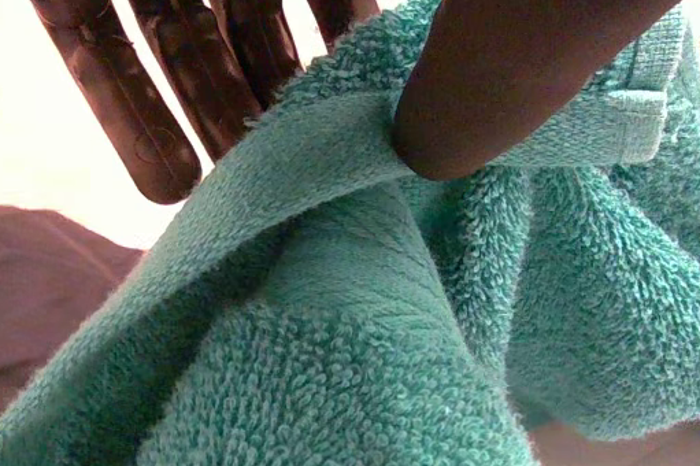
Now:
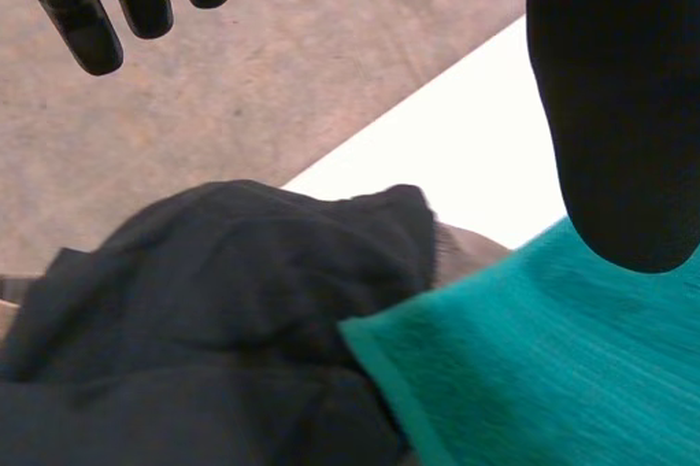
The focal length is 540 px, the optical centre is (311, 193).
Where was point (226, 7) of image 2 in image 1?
hidden
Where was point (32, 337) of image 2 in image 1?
out of view
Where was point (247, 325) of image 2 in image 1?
out of view
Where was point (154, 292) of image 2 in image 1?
out of view
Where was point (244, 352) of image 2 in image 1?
out of view
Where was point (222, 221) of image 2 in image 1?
out of view
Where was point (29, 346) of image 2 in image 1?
out of view
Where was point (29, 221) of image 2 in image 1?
out of view
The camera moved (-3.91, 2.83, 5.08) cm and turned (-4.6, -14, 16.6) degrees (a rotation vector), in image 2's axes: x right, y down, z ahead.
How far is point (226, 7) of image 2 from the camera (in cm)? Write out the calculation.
Match in image 1: hidden, so can't triangulate
Depth ≈ 57.1 cm
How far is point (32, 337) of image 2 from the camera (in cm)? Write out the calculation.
Match in image 1: out of view, so can't triangulate
Depth ≈ 22.8 cm
